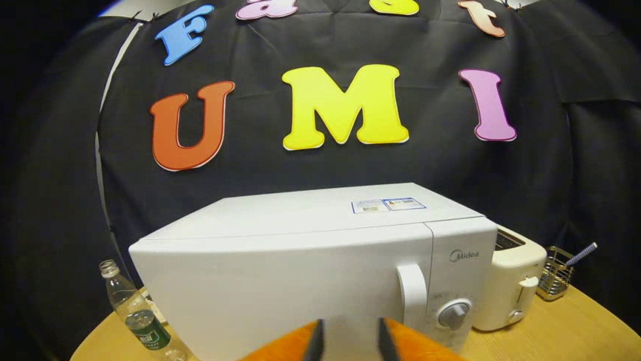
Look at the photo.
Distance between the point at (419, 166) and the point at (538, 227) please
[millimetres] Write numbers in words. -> five hundred fifty-one millimetres
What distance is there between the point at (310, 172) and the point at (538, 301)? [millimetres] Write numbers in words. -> six hundred fifty-two millimetres
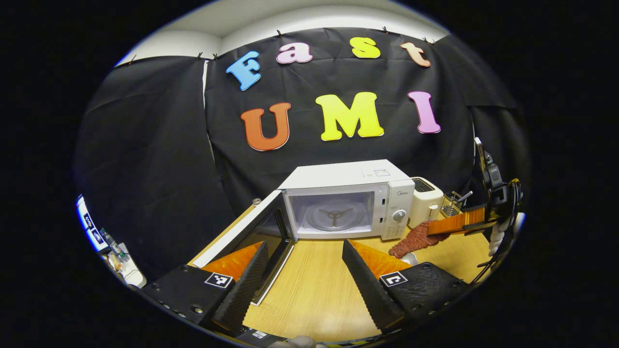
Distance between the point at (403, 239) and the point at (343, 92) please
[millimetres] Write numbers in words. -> eight hundred thirty millimetres
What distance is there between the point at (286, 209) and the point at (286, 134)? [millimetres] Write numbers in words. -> five hundred thirteen millimetres
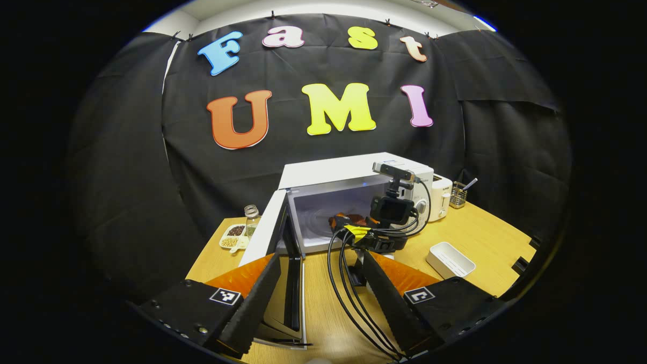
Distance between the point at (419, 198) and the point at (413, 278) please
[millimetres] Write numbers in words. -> three hundred seventy-three millimetres
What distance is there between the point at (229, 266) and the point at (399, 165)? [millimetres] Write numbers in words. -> five hundred ninety-seven millimetres
